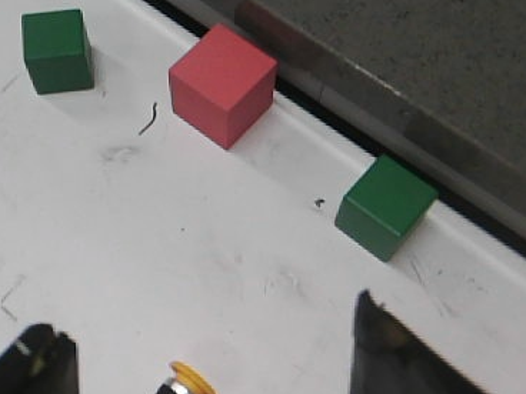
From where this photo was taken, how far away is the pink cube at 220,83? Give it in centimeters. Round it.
52 centimeters.
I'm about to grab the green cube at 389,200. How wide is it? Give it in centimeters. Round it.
5 centimeters.
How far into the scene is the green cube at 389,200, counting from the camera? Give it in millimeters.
485 millimeters.
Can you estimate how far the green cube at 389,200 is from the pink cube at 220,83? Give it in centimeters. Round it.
15 centimeters.
